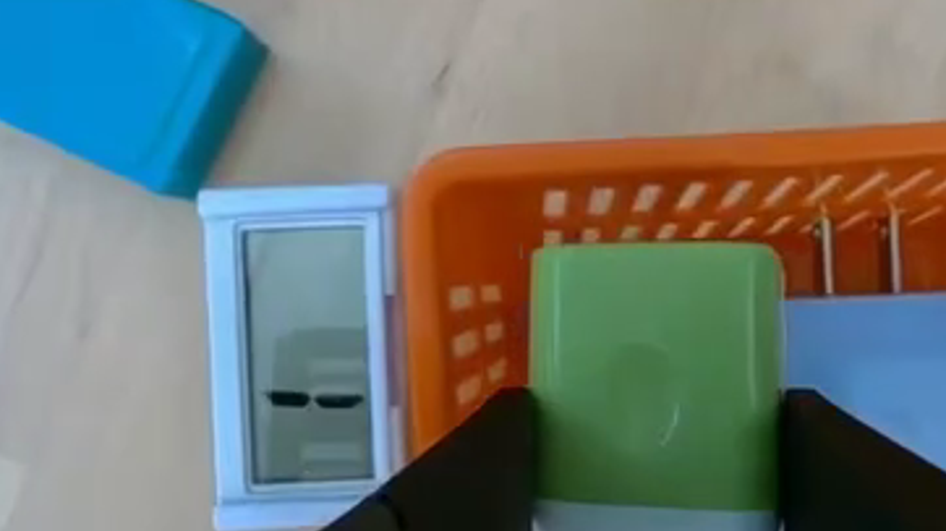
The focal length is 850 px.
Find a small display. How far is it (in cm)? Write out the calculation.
Position in the image: (307, 291)
Opposite edges: (303, 227), (311, 478)
Apparent size = sqrt((311 - 303)^2 + (478 - 227)^2) = 251 px
True size ≈ 4.7 cm
Depth = focal length * true size / apparent size = 850 * 4.7 / 251 = 15.9 cm
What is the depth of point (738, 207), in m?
0.141
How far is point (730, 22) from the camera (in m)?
0.175
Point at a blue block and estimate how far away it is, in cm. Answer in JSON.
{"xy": [16, 19], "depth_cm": 15.2}
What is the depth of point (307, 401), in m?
0.158
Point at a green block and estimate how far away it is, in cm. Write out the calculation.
Position in the image: (654, 312)
Opposite edges: (542, 404), (777, 404)
Apparent size = 777 - 542 = 235 px
True size ≈ 2.8 cm
Depth = focal length * true size / apparent size = 850 * 2.8 / 235 = 10.1 cm
